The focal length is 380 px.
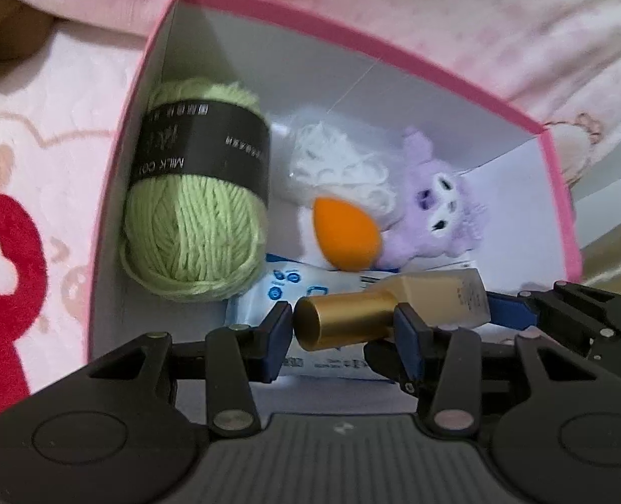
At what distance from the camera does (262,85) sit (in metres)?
0.219

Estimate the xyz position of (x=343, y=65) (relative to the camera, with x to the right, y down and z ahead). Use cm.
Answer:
(1.8, -10.9, 20.1)

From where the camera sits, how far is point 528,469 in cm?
4.5

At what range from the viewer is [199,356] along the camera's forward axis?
0.319ft

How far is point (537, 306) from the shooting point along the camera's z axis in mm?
177

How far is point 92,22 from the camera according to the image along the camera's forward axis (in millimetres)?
187

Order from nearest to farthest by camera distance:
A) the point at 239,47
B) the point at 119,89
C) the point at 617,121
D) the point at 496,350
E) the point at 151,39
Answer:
the point at 496,350 < the point at 151,39 < the point at 239,47 < the point at 119,89 < the point at 617,121

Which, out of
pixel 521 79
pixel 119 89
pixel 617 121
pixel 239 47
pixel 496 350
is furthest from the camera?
pixel 617 121

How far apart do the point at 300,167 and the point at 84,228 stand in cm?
14.3

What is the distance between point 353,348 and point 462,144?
184 millimetres

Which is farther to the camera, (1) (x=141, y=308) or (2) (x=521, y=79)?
(2) (x=521, y=79)

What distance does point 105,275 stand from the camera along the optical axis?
0.123 metres

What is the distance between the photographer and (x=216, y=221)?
15.8 cm

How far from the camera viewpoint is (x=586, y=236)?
0.752 m

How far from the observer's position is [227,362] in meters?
0.088

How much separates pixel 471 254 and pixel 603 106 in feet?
0.653

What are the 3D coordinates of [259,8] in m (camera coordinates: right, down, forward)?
(-0.028, -0.120, 0.159)

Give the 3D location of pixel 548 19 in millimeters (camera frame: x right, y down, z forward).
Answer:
(175, -172, 199)

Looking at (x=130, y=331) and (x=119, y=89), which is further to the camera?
(x=119, y=89)

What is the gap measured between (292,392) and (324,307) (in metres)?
0.100

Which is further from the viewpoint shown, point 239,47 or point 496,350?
point 239,47

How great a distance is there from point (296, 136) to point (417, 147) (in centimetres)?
9.0

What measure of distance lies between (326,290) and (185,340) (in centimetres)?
9.0
